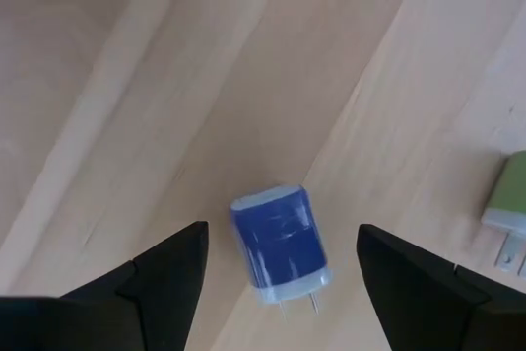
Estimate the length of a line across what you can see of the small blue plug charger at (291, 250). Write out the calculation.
Physical size ≈ 2.6 cm
Edges: (247, 264), (321, 241)
Size in pixels = sqrt((321 - 247)^2 + (264 - 241)^2) = 77 px
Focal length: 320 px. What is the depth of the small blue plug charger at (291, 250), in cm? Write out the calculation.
Distance from the camera = focal length * physical size / size in pixels = 320 * 2.6 / 77 = 10.8 cm
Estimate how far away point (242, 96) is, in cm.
12.7
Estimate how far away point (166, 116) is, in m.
0.12
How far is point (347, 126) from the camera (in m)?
0.13
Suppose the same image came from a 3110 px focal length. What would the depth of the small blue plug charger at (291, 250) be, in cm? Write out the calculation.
Distance from the camera = focal length * physical size / size in pixels = 3110 * 2.6 / 77 = 105.0 cm
